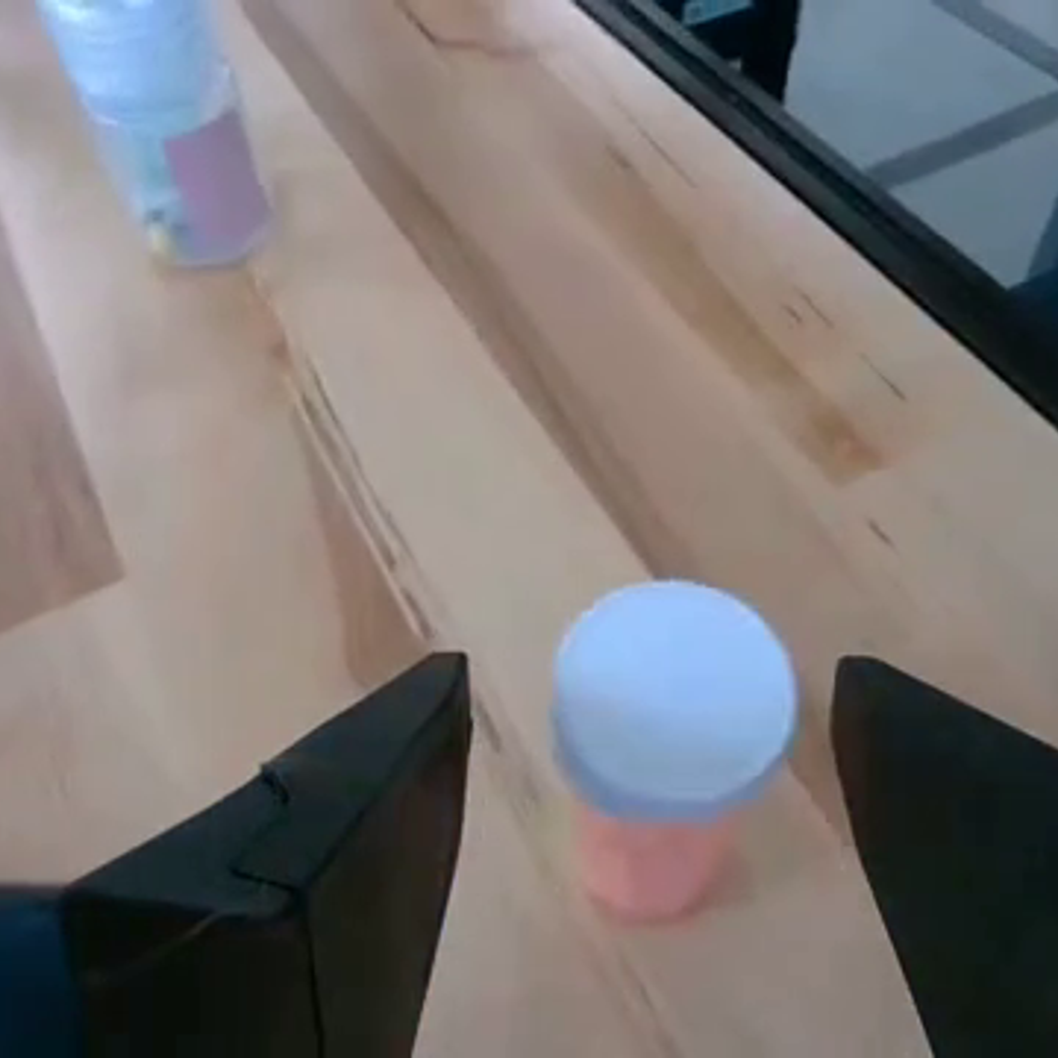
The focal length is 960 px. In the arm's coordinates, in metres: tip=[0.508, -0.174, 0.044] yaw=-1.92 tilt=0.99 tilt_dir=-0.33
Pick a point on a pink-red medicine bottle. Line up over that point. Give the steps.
Pink-red medicine bottle: at (662, 771)
Going straight down, the gripper lands at: (670, 703)
Gap right in the image ≈ -0.002 m
Gap up in the image ≈ -0.012 m
Image right, in the arm's axes = (cos(yaw), sin(yaw)) = (cos(-1.92), sin(-1.92)) = (-0.342, -0.940)
Image up, in the arm's axes = (-sin(yaw), cos(yaw)) = (0.940, -0.342)
Move = gap right × image right + gap up × image up = -0.002 × (-0.342, -0.940) + (-0.012) × (0.940, -0.342) = (-0.011, 0.006) m
Goal = tip + move = (0.508, -0.174) + (-0.011, 0.006) = (0.497, -0.168) m
Distance to move = √((-0.011)² + 0.006²) = 0.013 m
Lined up to begin with (within 0.02 m)? 0.013 < 0.02, so yes
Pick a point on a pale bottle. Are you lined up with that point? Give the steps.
Pale bottle: at (177, 133)
Going straight down, the gripper lands at: (670, 703)
Gap right in the image ≈ -0.097 m
Gap up in the image ≈ 0.140 m
Image right, in the arm's axes = (cos(yaw), sin(yaw)) = (cos(-1.92), sin(-1.92)) = (-0.342, -0.940)
Image up, in the arm's axes = (-sin(yaw), cos(yaw)) = (0.940, -0.342)
Move = gap right × image right + gap up × image up = -0.097 × (-0.342, -0.940) + 0.140 × (0.940, -0.342) = (0.165, 0.043) m
Goal = tip + move = (0.508, -0.174) + (0.165, 0.043) = (0.673, -0.131) m
Distance to move = √(0.165² + 0.043²) = 0.171 m
Lined up (within 0.02 m)? 0.171 ≥ 0.02, so no
